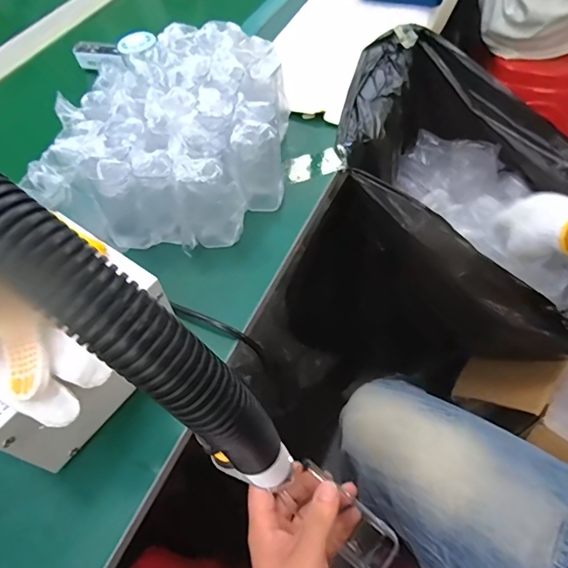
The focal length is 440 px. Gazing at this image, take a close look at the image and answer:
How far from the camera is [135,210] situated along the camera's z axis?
0.47m

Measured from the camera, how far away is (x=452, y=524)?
469mm

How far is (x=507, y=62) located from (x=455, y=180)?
635mm

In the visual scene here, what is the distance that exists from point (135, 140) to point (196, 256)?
0.447 feet

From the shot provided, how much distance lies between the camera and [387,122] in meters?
0.63

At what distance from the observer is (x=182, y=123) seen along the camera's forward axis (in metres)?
0.45

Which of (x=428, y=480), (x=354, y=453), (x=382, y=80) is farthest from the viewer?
(x=382, y=80)

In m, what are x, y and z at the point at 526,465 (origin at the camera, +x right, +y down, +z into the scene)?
(0.259, 0.195, 0.470)

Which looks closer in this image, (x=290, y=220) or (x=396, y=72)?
(x=290, y=220)

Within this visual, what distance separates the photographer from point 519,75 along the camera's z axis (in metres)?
1.14

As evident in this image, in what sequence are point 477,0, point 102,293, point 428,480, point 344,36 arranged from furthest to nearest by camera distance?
point 477,0 → point 344,36 → point 428,480 → point 102,293

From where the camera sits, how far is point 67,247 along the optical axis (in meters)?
0.15

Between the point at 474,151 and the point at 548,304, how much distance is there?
31.5 cm

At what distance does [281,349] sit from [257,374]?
0.11 meters

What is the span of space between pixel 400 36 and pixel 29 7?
134.8 cm

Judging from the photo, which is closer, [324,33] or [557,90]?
[324,33]

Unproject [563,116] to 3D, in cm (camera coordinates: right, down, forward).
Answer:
(73.9, -44.4, 116.3)

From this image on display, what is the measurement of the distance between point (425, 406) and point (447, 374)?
0.48m

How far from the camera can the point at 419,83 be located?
82.6 centimetres

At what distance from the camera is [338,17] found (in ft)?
2.75

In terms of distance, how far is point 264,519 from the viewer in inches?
13.99

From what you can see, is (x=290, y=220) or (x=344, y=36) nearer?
(x=290, y=220)

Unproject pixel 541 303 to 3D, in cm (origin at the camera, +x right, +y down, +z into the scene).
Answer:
(35.3, 2.6, 60.2)
